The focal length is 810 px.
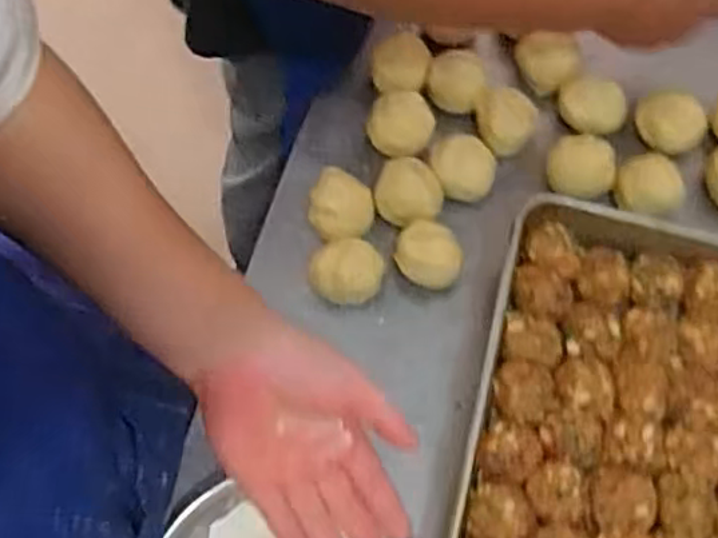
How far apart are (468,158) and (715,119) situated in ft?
0.726

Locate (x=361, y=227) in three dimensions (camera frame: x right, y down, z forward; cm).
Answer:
(0.2, -3.4, 66.3)

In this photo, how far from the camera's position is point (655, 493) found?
0.559 meters

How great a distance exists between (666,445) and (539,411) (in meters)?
0.095

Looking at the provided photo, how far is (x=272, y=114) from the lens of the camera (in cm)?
83.7

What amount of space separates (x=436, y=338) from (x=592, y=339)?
12.5cm

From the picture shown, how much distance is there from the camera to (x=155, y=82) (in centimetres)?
187.1

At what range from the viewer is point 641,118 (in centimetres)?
67.4

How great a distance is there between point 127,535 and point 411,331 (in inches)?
10.97

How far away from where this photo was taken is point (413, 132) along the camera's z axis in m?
0.679

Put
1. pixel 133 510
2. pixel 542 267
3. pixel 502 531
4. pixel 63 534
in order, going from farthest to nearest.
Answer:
pixel 542 267, pixel 502 531, pixel 133 510, pixel 63 534

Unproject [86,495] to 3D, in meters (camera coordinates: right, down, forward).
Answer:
(-0.131, 0.109, 0.399)

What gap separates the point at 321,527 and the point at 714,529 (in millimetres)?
284

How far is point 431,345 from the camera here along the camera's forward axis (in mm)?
652

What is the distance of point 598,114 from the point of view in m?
0.706

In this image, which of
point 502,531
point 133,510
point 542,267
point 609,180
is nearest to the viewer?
point 133,510

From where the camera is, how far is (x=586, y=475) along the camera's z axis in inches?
22.18

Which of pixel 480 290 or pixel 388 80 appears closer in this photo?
pixel 480 290

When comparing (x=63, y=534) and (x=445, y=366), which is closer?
(x=63, y=534)

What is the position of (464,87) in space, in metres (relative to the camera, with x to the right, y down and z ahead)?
(0.092, -0.158, 0.704)

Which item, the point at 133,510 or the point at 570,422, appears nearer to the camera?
the point at 133,510

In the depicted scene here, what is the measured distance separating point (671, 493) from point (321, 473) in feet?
0.843

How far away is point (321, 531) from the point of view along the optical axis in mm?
471
